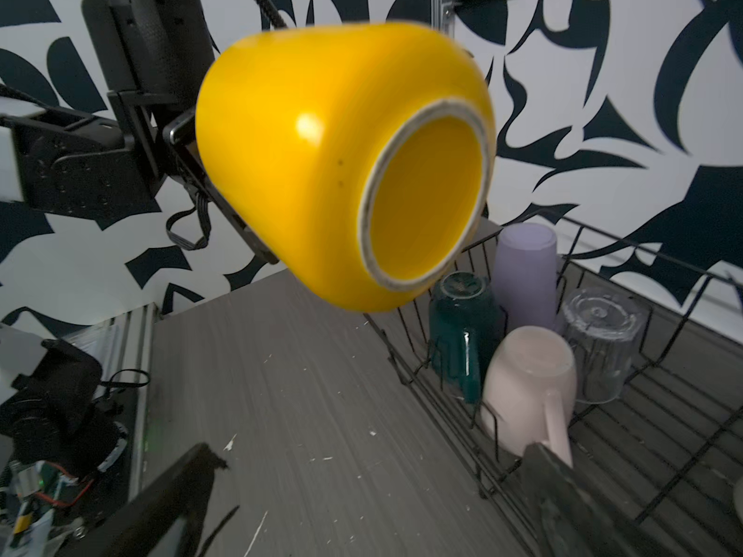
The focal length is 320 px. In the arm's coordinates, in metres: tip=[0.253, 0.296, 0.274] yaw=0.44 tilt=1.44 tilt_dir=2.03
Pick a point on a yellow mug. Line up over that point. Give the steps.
Yellow mug: pixel (344, 119)
Spot straight below the gripper: below the image
Gap right in the image ≈ 0.008 m
Gap up in the image ≈ 0.024 m
Image right, in the arm's axes = (cos(yaw), sin(yaw)) = (cos(0.44), sin(0.44)) = (0.905, 0.426)
Image up, in the arm's axes = (-sin(yaw), cos(yaw)) = (-0.426, 0.905)
Move = gap right · image right + gap up · image up = 0.008 · (0.905, 0.426) + 0.024 · (-0.426, 0.905) = (-0.003, 0.025) m
Target = tip + move = (0.253, 0.296) + (-0.003, 0.025) = (0.250, 0.321) m
Distance to move = √((-0.003)² + 0.025²) = 0.025 m
Lined up before the move (within 0.02 m)? 0.025 ≥ 0.02, so no
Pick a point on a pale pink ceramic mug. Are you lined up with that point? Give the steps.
Pale pink ceramic mug: pixel (532, 379)
Spot straight below the gripper: below the image
Gap right in the image ≈ 0.119 m
Gap up in the image ≈ 0.119 m
Image right, in the arm's axes = (cos(yaw), sin(yaw)) = (cos(0.44), sin(0.44)) = (0.905, 0.426)
Image up, in the arm's axes = (-sin(yaw), cos(yaw)) = (-0.426, 0.905)
Move = gap right · image right + gap up · image up = 0.119 · (0.905, 0.426) + 0.119 · (-0.426, 0.905) = (0.057, 0.158) m
Target = tip + move = (0.253, 0.296) + (0.057, 0.158) = (0.310, 0.454) m
Distance to move = √(0.057² + 0.158²) = 0.168 m
Lined up (within 0.02 m)? 0.168 ≥ 0.02, so no
